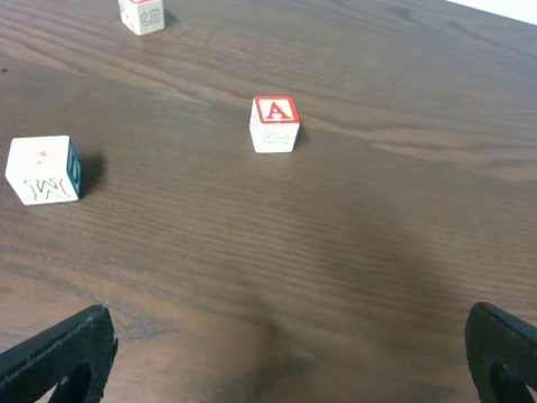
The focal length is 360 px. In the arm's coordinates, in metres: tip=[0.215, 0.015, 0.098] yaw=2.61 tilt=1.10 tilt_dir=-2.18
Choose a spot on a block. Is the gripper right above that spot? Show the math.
Block: at (43, 174)
Where the gripper would land: below the picture
Gap right in the picture ≈ -0.126 m
Gap up in the picture ≈ 0.104 m
Picture right, in the arm's axes = (cos(yaw), sin(yaw)) = (cos(2.61), sin(2.61)) = (-0.862, 0.507)
Picture up, in the arm's axes = (-sin(yaw), cos(yaw)) = (-0.507, -0.862)
Move = gap right × picture right + gap up × picture up = -0.126 × (-0.862, 0.507) + 0.104 × (-0.507, -0.862) = (0.056, -0.154) m
Target = tip + move = (0.215, 0.015) + (0.056, -0.154) = (0.271, -0.139) m
Distance to move = √(0.056² + (-0.154)²) = 0.164 m
Lined up (within 0.02 m)? 0.164 ≥ 0.02, so no
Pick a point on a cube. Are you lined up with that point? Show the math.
Cube: at (137, 21)
Where the gripper would land: below the picture
Gap right in the picture ≈ -0.125 m
Gap up in the picture ≈ 0.300 m
Picture right, in the arm's axes = (cos(yaw), sin(yaw)) = (cos(2.61), sin(2.61)) = (-0.862, 0.507)
Picture up, in the arm's axes = (-sin(yaw), cos(yaw)) = (-0.507, -0.862)
Move = gap right × picture right + gap up × picture up = -0.125 × (-0.862, 0.507) + 0.300 × (-0.507, -0.862) = (-0.044, -0.322) m
Target = tip + move = (0.215, 0.015) + (-0.044, -0.322) = (0.171, -0.307) m
Distance to move = √((-0.044)² + (-0.322)²) = 0.325 m
Lined up (within 0.02 m)? 0.325 ≥ 0.02, so no
